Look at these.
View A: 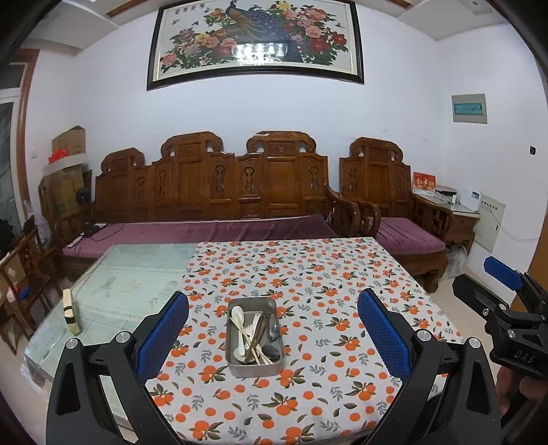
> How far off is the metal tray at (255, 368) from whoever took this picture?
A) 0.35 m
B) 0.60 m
A)
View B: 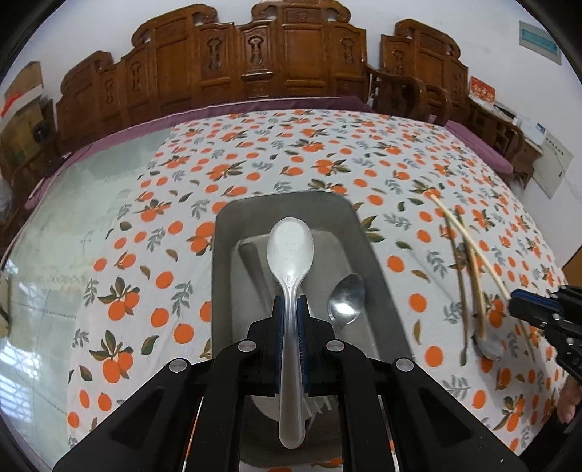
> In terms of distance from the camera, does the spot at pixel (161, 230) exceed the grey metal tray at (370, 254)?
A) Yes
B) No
A)
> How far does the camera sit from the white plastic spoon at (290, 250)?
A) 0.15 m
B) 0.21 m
A)
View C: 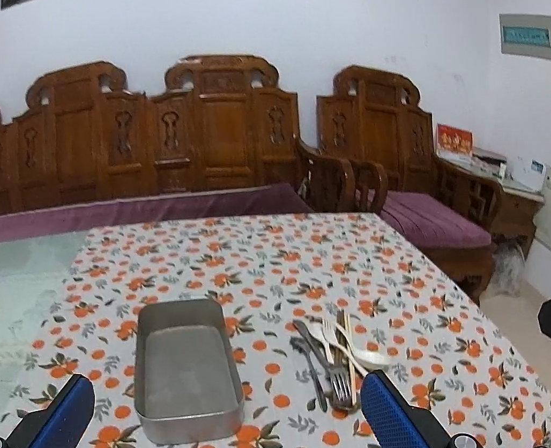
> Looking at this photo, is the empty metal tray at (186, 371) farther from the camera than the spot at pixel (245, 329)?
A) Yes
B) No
B)
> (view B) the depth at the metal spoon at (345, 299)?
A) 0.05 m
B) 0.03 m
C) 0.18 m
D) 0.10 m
C)
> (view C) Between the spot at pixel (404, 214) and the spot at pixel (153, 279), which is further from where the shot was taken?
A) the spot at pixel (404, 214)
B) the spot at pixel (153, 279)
A)
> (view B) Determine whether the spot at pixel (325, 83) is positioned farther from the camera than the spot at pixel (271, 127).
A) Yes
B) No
A)
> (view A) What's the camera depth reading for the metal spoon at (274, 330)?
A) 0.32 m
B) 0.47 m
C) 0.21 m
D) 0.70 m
B)
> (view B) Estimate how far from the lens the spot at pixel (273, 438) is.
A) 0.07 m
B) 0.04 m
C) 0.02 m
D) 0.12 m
D)
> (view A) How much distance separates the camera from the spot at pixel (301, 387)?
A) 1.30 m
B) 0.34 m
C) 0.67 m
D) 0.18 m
B)
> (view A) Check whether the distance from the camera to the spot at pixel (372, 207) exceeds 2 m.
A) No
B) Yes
A)
